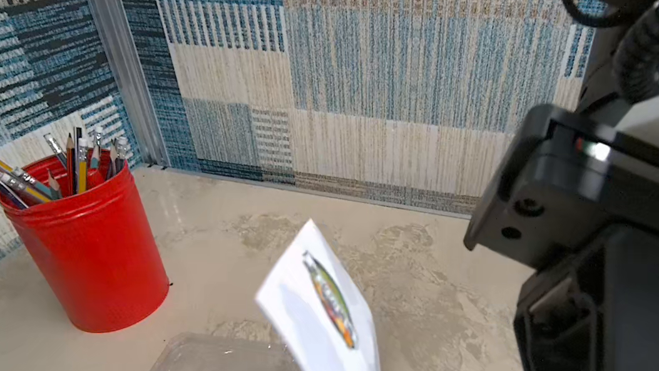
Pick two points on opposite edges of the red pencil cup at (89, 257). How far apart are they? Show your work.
True size ≈ 15.0 cm
Edges: (68, 195), (115, 330)
Apparent size = √((115 - 68)² + (330 - 195)²) = 143 px
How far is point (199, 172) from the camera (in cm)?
81.8
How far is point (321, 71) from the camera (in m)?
0.649
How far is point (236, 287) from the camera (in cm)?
52.0
